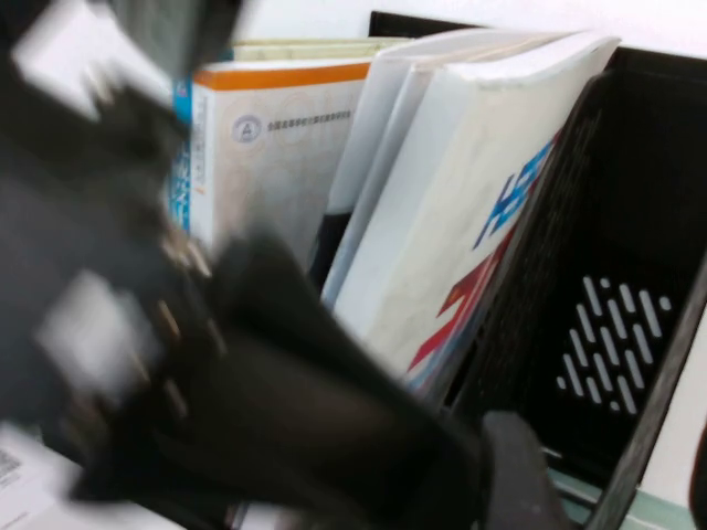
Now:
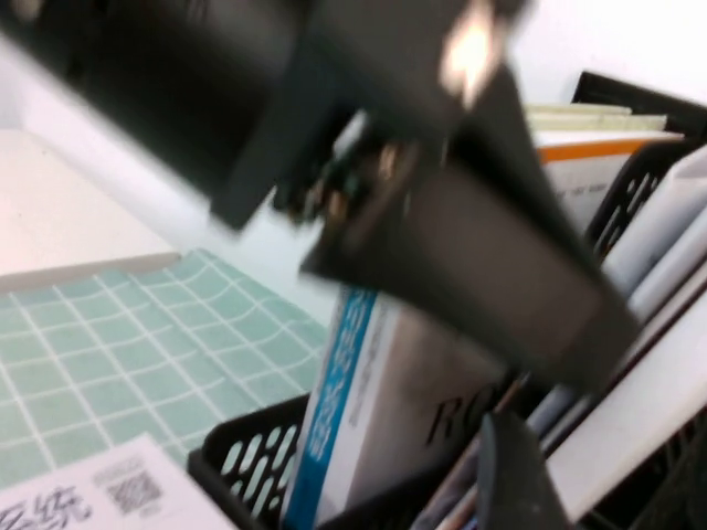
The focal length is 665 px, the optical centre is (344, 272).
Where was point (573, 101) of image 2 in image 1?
[368, 39]
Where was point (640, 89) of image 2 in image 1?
[420, 19]
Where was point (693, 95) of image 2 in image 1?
[465, 17]
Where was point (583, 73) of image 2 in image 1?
[372, 12]
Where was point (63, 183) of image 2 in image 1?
out of view
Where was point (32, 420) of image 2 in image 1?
out of view
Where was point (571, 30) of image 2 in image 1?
out of view
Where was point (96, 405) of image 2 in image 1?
out of view
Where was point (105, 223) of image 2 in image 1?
out of view
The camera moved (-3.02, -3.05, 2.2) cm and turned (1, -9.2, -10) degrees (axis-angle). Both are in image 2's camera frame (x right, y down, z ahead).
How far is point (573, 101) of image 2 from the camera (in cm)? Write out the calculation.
Same point in image 1: (368, 39)
Lens distortion: small
With the camera's turn undone = (368, 39) rotated by (-1, 9.2, 10) degrees = (516, 64)
Shift in x = 516 - 573 = -57 px
Pixels from centre = 516 - 344 = 172 px
Depth = (focal length * move right - pixels from centre * move ahead) / shift = (665 * (-3.02) - 172 * 2.2) / (-57) = (-2008.3 - 378.4) / (-57) = -2386.7 / (-57) = 41.9 cm
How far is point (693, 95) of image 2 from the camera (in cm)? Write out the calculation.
Same point in image 1: (465, 17)
Lens distortion: small
With the camera's turn undone = (465, 17) rotated by (-1, 9.2, 10) degrees = (622, 53)
Shift in x = 622 - 693 = -71 px
Pixels from centre = 622 - 344 = 278 px
Depth = (focal length * move right - pixels from centre * move ahead) / shift = (665 * (-3.02) - 278 * 2.2) / (-71) = (-2008.3 - 611.6) / (-71) = -2619.9 / (-71) = 36.9 cm
